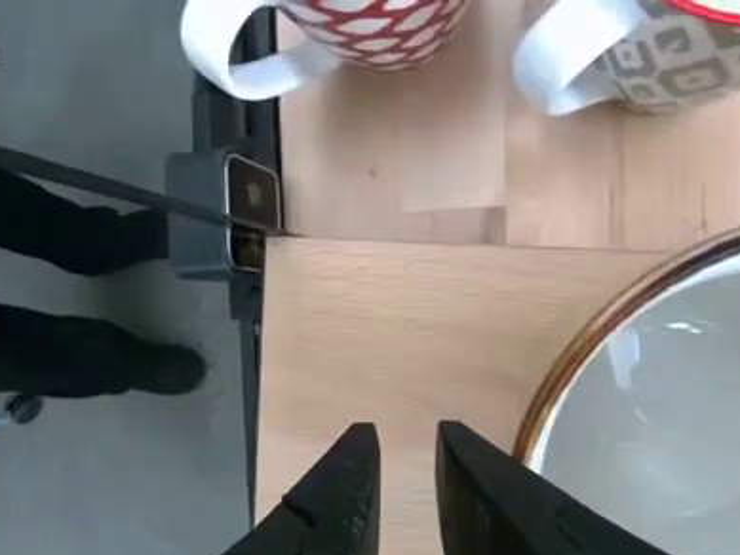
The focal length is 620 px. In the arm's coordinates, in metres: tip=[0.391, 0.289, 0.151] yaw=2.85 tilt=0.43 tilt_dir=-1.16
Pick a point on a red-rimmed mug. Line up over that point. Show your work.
Red-rimmed mug: pixel (657, 56)
Going straight down, the gripper lands at: (473, 387)
Gap right in the picture ~ 0.050 m
Gap up in the picture ~ 0.093 m
Picture right, in the arm's axes = (cos(yaw), sin(yaw)) = (cos(2.85), sin(2.85)) = (-0.958, 0.287)
Picture up, in the arm's axes = (-sin(yaw), cos(yaw)) = (-0.287, -0.958)
Move = gap right * picture right + gap up * picture up = 0.050 * (-0.958, 0.287) + 0.093 * (-0.287, -0.958) = (-0.075, -0.075) m
Target = tip + move = (0.391, 0.289) + (-0.075, -0.075) = (0.316, 0.214) m
Length of the move = sqrt((-0.075)**2 + (-0.075)**2) = 0.106 m
Lined up before the move (within 0.02 m)? 0.106 >= 0.02, so no
